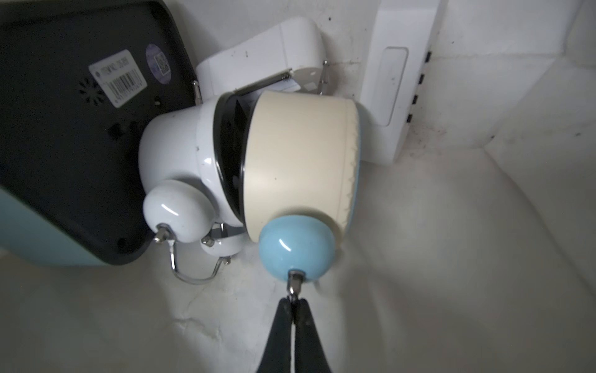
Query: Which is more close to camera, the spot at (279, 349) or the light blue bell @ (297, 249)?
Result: That would be the spot at (279, 349).
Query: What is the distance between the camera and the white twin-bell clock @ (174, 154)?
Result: It's roughly 10.9 cm from the lens.
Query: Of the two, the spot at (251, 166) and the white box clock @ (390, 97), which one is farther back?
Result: The farther one is the white box clock @ (390, 97).
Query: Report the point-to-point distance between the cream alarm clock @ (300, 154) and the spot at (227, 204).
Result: roughly 4.8 cm
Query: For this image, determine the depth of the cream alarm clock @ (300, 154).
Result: Around 9.5 cm.
